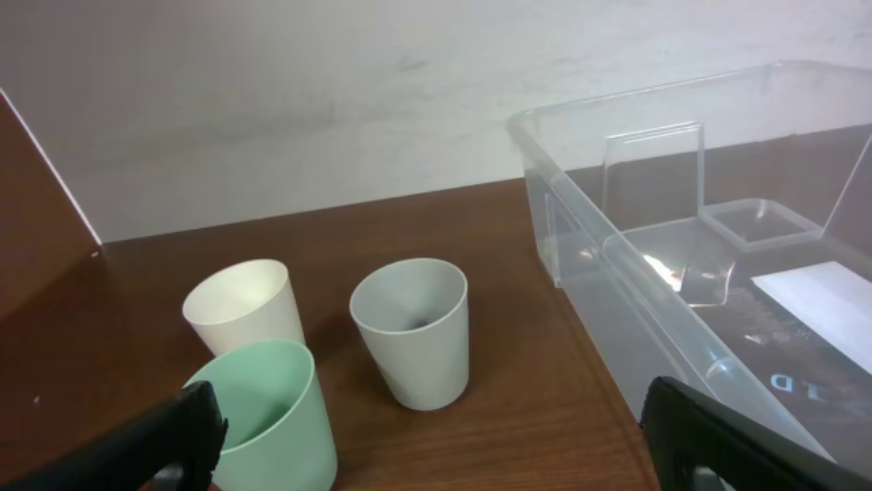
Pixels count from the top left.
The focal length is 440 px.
Which direction along the image's vertical axis must the gripper shift to point at the mint green plastic cup at [279, 450]?
=> Down.
How far does the camera sit from the white cup at [410, 314] (m)?
=> 0.331 m.
Figure out the distance from the fingertips to the container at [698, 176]. I need it in m.
=> 0.433 m.
Relative to the hand, does the white cup at [410, 314] fall on the left or right?
=> Left.
Does the end effector need a leftward or rightward shift to align with the mint green plastic cup at [279, 450]?
=> Left.
